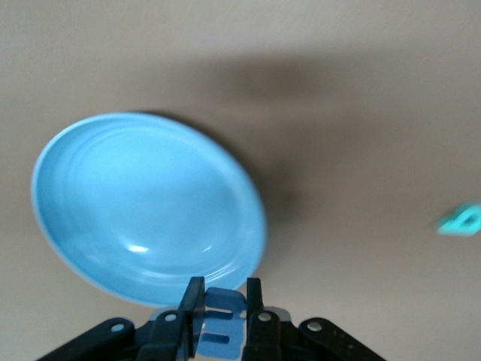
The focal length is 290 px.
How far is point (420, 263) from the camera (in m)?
0.271
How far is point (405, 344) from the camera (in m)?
0.324
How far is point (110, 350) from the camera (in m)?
0.101
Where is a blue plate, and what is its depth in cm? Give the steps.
Location: (144, 206)
Edges: (36, 164), (262, 254)
Apparent size = √((262 - 36)² + (254 - 164)²) = 243 px
True size ≈ 19.5 cm
Depth = focal length · true size / apparent size = 290 · 19.5 / 243 = 23.3 cm
